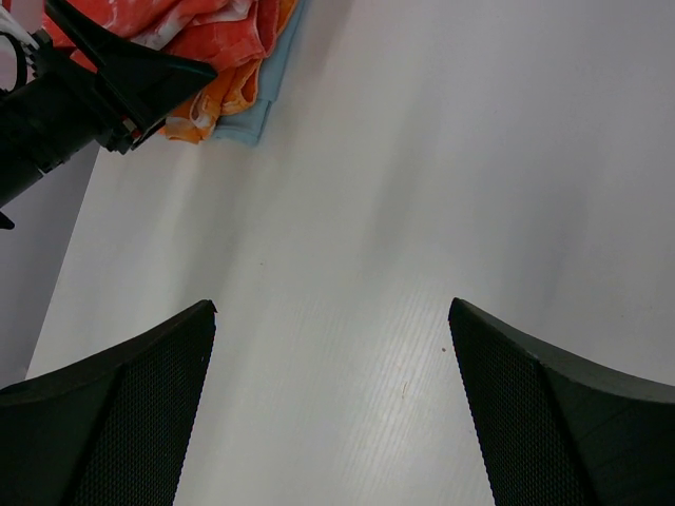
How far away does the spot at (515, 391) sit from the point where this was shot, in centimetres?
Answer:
Estimated at 9.7 cm.
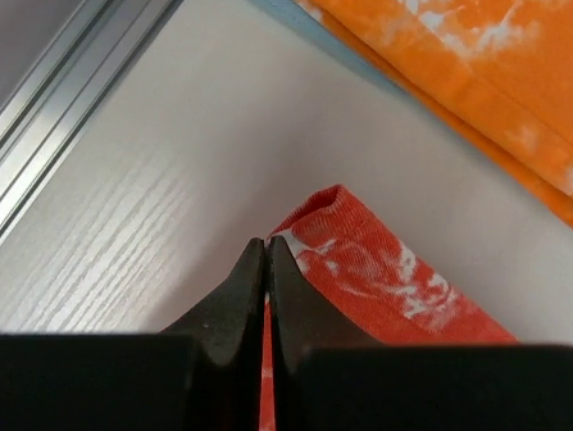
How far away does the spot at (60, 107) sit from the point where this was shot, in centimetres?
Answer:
Estimated at 26.2 cm.
